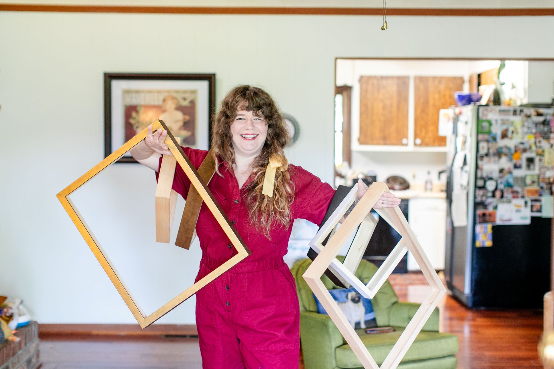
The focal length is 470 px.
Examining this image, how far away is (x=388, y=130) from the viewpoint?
5.27m

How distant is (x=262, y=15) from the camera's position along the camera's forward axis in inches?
121

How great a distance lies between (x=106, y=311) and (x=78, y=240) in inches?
20.5

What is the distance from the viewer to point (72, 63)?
311 centimetres

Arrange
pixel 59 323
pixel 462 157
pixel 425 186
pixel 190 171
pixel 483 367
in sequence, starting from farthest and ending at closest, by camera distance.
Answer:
pixel 425 186
pixel 462 157
pixel 59 323
pixel 483 367
pixel 190 171

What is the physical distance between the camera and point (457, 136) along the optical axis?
4094 millimetres

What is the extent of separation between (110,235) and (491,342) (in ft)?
8.79

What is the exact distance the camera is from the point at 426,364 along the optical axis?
7.84 feet

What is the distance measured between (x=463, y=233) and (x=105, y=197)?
284cm

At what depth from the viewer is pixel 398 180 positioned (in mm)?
5359

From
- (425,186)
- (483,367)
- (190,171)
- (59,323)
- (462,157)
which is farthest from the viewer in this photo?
(425,186)

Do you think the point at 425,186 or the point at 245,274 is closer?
the point at 245,274

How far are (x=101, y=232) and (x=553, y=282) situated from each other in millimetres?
2666

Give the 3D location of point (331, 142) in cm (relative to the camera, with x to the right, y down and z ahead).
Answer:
(37, -28, 315)

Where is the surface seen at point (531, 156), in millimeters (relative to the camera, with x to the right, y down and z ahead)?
(2064, -224, 3812)

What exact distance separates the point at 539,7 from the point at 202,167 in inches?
104

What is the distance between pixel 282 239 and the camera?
164 centimetres

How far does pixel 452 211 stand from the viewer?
4082mm

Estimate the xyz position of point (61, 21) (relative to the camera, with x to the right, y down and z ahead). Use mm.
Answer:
(-1417, -1072, 3080)

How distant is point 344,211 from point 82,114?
2.28m

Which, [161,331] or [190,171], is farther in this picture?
[161,331]

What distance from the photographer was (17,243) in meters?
3.20

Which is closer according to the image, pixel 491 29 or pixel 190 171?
pixel 190 171
